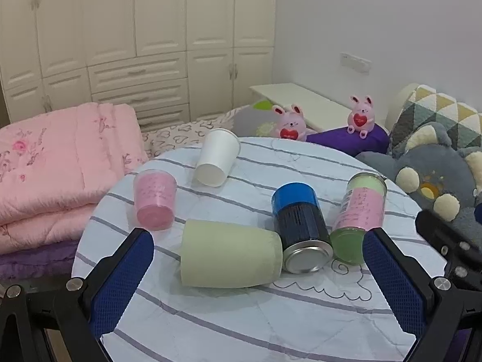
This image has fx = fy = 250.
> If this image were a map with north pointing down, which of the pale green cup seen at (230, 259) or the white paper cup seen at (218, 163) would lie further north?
the pale green cup
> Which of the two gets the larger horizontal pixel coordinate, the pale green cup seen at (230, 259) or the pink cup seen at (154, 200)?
the pale green cup
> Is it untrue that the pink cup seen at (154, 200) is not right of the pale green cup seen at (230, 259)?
no
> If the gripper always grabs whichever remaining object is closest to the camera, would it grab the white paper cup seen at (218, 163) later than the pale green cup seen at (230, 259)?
yes
